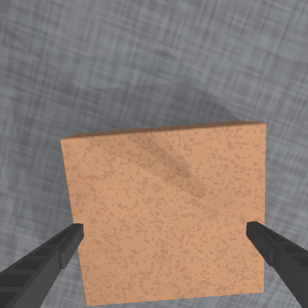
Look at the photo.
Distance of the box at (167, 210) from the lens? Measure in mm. Approx. 130 mm.
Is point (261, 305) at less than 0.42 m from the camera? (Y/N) Y.
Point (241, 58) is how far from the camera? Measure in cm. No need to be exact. Approx. 15 cm.
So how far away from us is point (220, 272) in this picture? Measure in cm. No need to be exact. Approx. 14 cm.
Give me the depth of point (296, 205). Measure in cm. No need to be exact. Approx. 17 cm.
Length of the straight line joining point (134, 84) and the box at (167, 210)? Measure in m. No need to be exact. Approx. 0.09 m.
